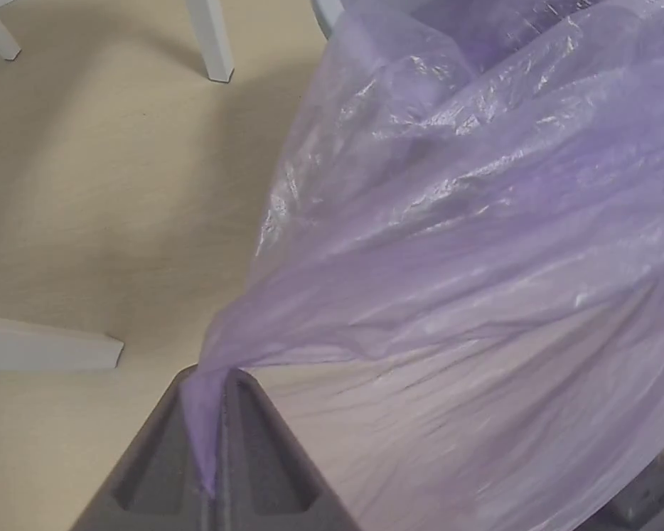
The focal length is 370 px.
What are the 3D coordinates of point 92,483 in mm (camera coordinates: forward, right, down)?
(279, -201, 219)

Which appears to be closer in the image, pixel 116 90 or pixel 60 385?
pixel 60 385

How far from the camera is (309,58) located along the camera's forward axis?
15.82 inches

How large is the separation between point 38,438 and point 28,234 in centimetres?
22.2

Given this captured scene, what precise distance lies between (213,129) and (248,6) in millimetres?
211

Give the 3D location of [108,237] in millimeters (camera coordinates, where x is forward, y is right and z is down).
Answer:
(327, -223, -21)

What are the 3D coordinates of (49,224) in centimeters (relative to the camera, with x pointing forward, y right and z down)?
(32.1, -30.3, -3.4)

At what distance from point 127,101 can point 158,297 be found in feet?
0.806

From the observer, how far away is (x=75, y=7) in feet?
1.288

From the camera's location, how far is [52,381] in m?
0.291

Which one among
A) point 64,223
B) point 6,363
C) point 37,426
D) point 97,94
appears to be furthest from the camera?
point 97,94

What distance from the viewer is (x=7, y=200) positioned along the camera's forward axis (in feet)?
1.044

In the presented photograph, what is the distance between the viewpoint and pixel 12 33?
369 mm

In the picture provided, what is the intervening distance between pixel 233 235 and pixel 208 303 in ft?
0.224

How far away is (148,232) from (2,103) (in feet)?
1.097

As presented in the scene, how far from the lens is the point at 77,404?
291mm

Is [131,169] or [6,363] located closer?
[6,363]

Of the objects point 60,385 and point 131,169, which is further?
point 131,169

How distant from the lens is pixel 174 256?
0.332 m

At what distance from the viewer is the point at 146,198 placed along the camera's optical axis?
341 millimetres

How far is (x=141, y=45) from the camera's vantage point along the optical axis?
1.258 feet

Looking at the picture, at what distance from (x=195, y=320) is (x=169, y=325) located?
26 mm

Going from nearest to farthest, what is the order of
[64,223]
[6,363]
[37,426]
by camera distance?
[6,363] → [37,426] → [64,223]
